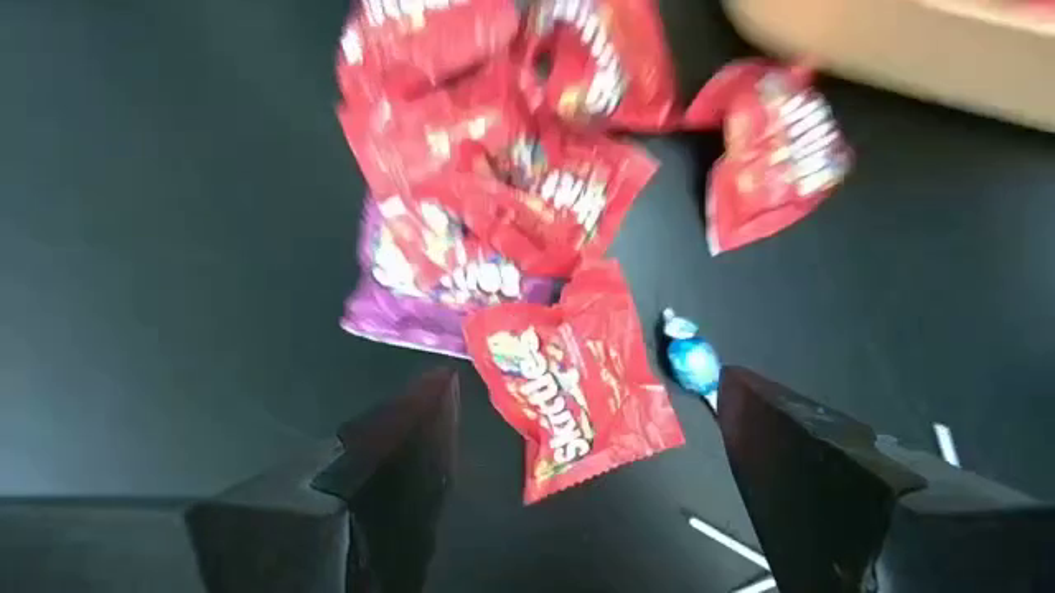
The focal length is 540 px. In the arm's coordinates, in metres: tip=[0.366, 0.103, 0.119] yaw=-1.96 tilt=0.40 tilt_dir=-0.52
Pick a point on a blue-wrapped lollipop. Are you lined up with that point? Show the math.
Blue-wrapped lollipop: pixel (689, 358)
Going straight down, the gripper lands at: (548, 356)
Error right in the picture ≈ 0.059 m
Error up in the picture ≈ -0.002 m
Picture right, in the arm's axes = (cos(yaw), sin(yaw)) = (cos(-1.96), sin(-1.96)) = (-0.379, -0.925)
Picture up, in the arm's axes = (-sin(yaw), cos(yaw)) = (0.925, -0.379)
Move = error right * picture right + error up * picture up = 0.059 * (-0.379, -0.925) + (-0.002) * (0.925, -0.379) = (-0.024, -0.054) m
Target = tip + move = (0.366, 0.103) + (-0.024, -0.054) = (0.342, 0.049) m
Length of the move = sqrt((-0.024)^2 + (-0.054)^2) = 0.059 m
Lined up (within 0.02 m)? 0.059 >= 0.02, so no
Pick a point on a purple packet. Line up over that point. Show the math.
Purple packet: pixel (404, 282)
Going straight down, the gripper lands at: (548, 356)
Error right in the picture ≈ -0.057 m
Error up in the picture ≈ 0.028 m
Picture right, in the arm's axes = (cos(yaw), sin(yaw)) = (cos(-1.96), sin(-1.96)) = (-0.379, -0.925)
Picture up, in the arm's axes = (-sin(yaw), cos(yaw)) = (0.925, -0.379)
Move = error right * picture right + error up * picture up = -0.057 * (-0.379, -0.925) + 0.028 * (0.925, -0.379) = (0.048, 0.042) m
Target = tip + move = (0.366, 0.103) + (0.048, 0.042) = (0.414, 0.145) m
Length of the move = sqrt(0.048^2 + 0.042^2) = 0.064 m
Lined up to begin with (within 0.02 m)? 0.064 >= 0.02, so no
